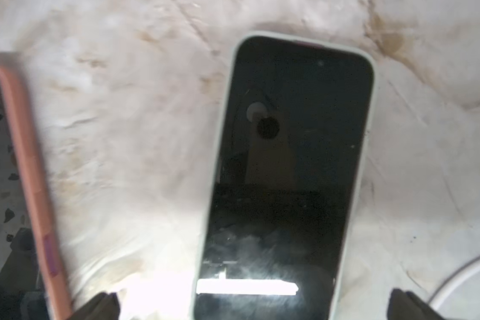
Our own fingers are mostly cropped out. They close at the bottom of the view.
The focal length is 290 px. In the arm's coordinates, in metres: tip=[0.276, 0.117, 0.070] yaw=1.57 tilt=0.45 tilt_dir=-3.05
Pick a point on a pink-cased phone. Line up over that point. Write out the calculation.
Pink-cased phone: pixel (25, 159)
Going straight down, the gripper lands at: (263, 250)
Error right in the picture ≈ -0.119 m
Error up in the picture ≈ 0.042 m
Picture right, in the arm's axes = (cos(yaw), sin(yaw)) = (cos(1.57), sin(1.57)) = (0.001, 1.000)
Picture up, in the arm's axes = (-sin(yaw), cos(yaw)) = (-1.000, 0.001)
Move = error right · picture right + error up · picture up = -0.119 · (0.001, 1.000) + 0.042 · (-1.000, 0.001) = (-0.042, -0.119) m
New position = tip + move = (0.276, 0.117) + (-0.042, -0.119) = (0.234, -0.002) m
Length of the move = √((-0.042)² + (-0.119)²) = 0.126 m
Lined up already (within 0.02 m)? 0.126 ≥ 0.02, so no
